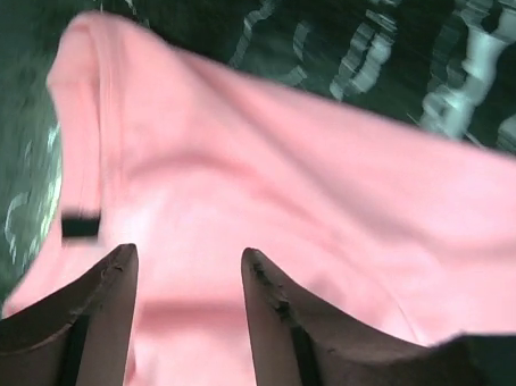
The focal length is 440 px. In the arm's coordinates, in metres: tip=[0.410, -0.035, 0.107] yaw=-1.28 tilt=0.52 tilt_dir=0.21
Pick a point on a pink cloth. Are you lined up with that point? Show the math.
Pink cloth: at (422, 233)
Spot straight below the gripper: (183, 180)
Offset right in the image ≈ 0.134 m
Offset up in the image ≈ -0.030 m
Image right, in the arm's axes = (cos(yaw), sin(yaw)) = (cos(-1.28), sin(-1.28)) = (0.287, -0.958)
Image up, in the arm's axes = (-sin(yaw), cos(yaw)) = (0.958, 0.287)
Move = offset right * image right + offset up * image up = 0.134 * (0.287, -0.958) + (-0.030) * (0.958, 0.287) = (0.010, -0.137) m
Goal = tip + move = (0.410, -0.035) + (0.010, -0.137) = (0.420, -0.172) m
Length of the move = sqrt(0.010^2 + (-0.137)^2) = 0.137 m
Lined up (within 0.02 m)? 0.137 >= 0.02, so no
